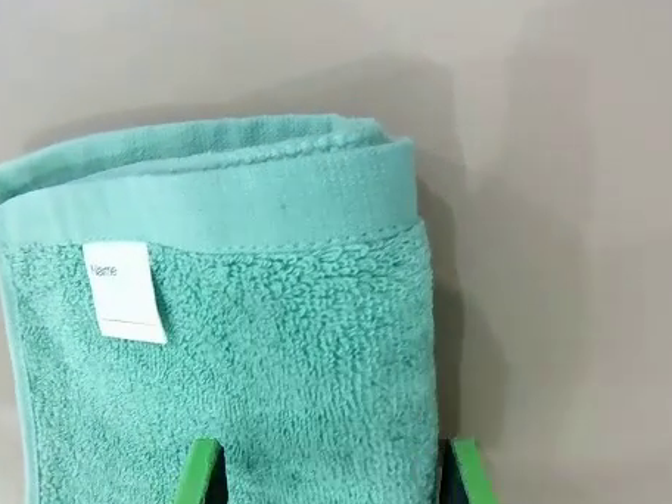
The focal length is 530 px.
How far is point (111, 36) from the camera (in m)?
0.155
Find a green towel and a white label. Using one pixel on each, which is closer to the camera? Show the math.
Green towel: at (280, 227), depth ≈ 11.3 cm
White label: at (117, 264), depth ≈ 14.2 cm
Depths: 11.3 < 14.2
Closer to the camera: green towel
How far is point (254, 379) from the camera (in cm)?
13.4
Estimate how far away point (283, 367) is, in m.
0.129
